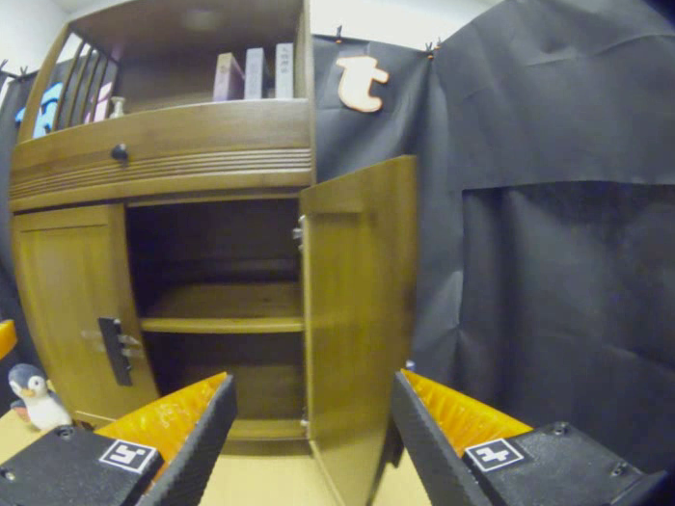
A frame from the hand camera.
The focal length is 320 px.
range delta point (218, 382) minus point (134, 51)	-43 cm.
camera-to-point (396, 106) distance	102 cm.
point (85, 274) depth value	37 cm.
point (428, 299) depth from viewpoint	110 cm.
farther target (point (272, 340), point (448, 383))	Point (448, 383).
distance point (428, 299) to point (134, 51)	137 cm.
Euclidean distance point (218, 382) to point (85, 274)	43 cm.
